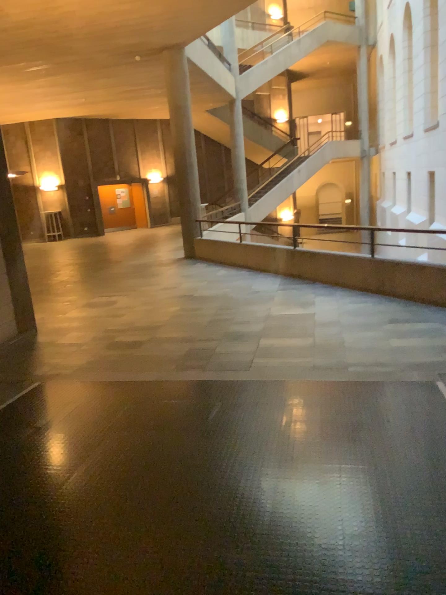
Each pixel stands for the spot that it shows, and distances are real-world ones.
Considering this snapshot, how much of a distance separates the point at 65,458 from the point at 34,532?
28.6 inches

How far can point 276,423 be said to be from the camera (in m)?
3.44

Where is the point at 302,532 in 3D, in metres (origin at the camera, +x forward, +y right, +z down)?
(2.26, 0.37, 1.12)

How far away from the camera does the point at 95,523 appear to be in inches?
96.5

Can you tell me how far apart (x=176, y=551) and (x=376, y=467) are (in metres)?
1.24

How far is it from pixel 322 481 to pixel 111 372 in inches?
106

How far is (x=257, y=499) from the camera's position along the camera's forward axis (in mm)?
2541

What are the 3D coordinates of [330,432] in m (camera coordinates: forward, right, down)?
(3.25, 0.72, 0.94)

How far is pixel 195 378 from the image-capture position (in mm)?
4516

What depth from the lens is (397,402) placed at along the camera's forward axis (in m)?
3.66

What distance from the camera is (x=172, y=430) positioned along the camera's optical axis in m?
3.43

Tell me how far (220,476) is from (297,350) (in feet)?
7.66

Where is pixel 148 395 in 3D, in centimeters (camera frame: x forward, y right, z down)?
(414, -62, 88)

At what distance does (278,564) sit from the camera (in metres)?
2.07

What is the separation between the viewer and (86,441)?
3338 millimetres

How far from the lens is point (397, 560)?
2.05 m
